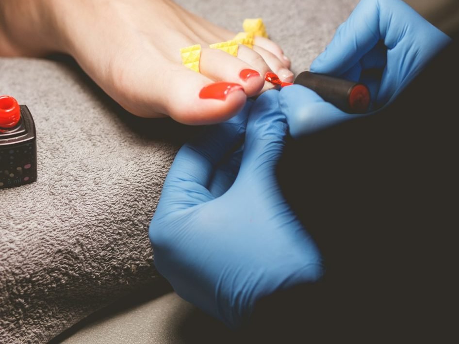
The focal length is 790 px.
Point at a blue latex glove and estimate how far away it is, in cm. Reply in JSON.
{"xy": [231, 219], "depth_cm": 52.4}
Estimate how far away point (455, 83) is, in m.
0.502
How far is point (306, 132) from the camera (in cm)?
53.5
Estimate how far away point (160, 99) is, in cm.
58.8
